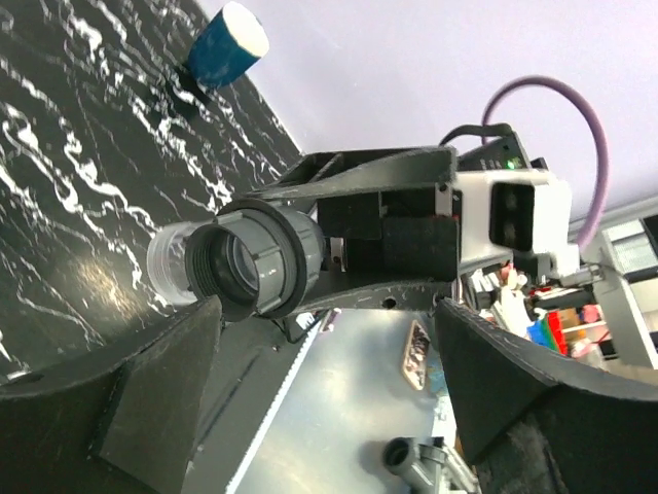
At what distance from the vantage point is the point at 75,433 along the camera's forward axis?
0.064m

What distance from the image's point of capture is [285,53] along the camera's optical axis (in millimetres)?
760

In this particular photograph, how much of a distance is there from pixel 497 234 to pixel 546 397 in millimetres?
191

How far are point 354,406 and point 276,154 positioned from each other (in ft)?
1.497

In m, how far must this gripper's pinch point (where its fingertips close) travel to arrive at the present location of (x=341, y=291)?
0.098

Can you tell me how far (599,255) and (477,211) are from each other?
868 mm

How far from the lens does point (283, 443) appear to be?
52.5 cm

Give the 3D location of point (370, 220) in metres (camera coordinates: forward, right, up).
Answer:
(0.275, 0.027, 0.020)

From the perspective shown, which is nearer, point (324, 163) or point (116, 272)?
point (324, 163)

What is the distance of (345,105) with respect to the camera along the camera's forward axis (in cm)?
78.1

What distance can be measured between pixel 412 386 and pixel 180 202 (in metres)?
0.578

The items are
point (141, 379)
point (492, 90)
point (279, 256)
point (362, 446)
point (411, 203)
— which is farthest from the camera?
point (492, 90)

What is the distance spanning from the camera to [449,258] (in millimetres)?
255

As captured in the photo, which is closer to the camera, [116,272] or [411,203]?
[411,203]

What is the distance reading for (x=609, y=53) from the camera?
1.989 ft

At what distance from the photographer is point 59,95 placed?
446mm

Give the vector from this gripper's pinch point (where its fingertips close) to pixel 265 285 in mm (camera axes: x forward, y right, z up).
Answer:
(37, -28, 3)

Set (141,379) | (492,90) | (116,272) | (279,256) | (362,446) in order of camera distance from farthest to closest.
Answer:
(492,90) > (362,446) > (116,272) > (279,256) > (141,379)

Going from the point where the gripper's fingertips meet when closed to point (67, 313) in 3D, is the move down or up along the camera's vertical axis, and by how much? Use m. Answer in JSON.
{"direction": "down", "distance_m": 0.041}

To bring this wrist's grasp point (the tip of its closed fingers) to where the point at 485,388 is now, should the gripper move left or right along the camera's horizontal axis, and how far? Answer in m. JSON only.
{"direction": "right", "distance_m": 0.041}

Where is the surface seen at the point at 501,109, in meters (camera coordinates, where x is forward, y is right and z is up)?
(0.700, 0.300, 0.248)

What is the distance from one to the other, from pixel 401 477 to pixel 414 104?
64.9 cm

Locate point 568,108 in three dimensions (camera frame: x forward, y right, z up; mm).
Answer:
(668, 400, 239)

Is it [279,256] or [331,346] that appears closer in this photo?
[279,256]

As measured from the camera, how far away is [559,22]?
23.81 inches

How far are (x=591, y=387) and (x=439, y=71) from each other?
72.8cm

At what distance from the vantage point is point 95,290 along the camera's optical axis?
1.338ft
